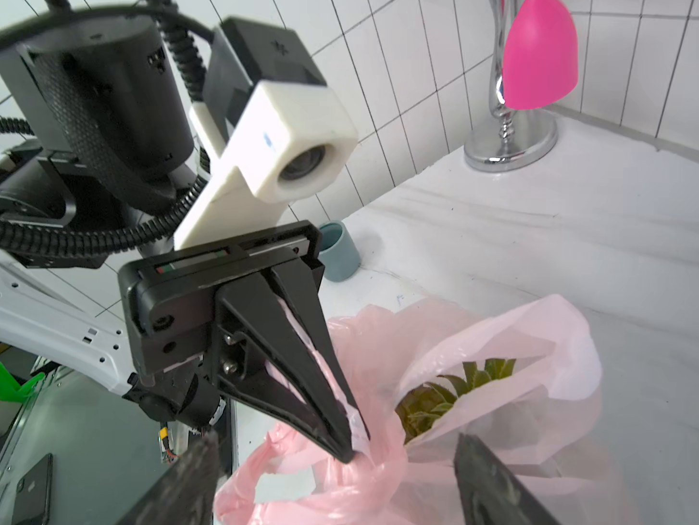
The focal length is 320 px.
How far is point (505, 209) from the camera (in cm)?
50.8
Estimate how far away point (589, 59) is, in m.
0.526
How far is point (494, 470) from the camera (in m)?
0.076
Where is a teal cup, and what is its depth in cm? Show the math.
Position in the image: (336, 252)
Edges: (327, 223), (347, 279)
Apparent size = √((347 - 327)² + (279 - 223)²) = 59 px
Actual size ≈ 9.7 cm
Depth = focal length · actual size / apparent size = 320 · 9.7 / 59 = 52.6 cm
